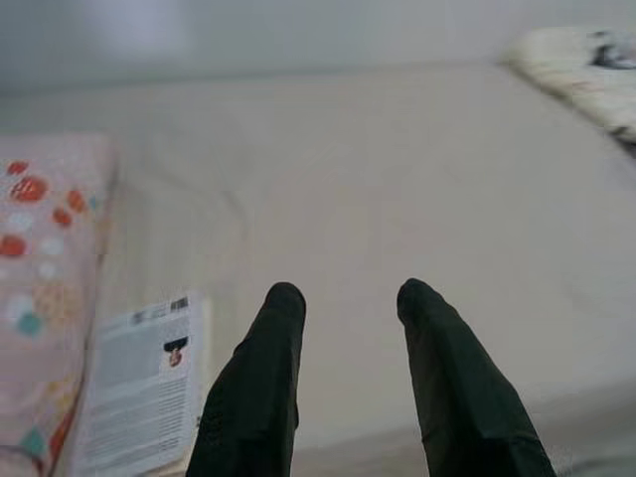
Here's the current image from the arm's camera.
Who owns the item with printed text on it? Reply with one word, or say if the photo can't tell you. Unknown; the photo can't show who owns it.
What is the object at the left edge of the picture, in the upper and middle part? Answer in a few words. A pink patterned pillow or cushion
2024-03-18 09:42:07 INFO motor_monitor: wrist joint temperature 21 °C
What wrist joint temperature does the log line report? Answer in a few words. 21 °C
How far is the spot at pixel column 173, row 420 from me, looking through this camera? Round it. Roughly 38 cm from the viewpoint.
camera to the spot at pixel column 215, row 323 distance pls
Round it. About 46 cm from the camera.
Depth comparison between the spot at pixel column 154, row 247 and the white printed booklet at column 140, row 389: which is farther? The spot at pixel column 154, row 247 is the more distant one.
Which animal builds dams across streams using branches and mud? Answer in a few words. The beaver
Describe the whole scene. Two dark gripper fingers reach over a pale, mostly empty surface that looks like a bed. On the left are a pink fabric item with colourful spots and a printed booklet or book. A cream-coloured item with some dark markings sits in the top right corner, against a pale background.
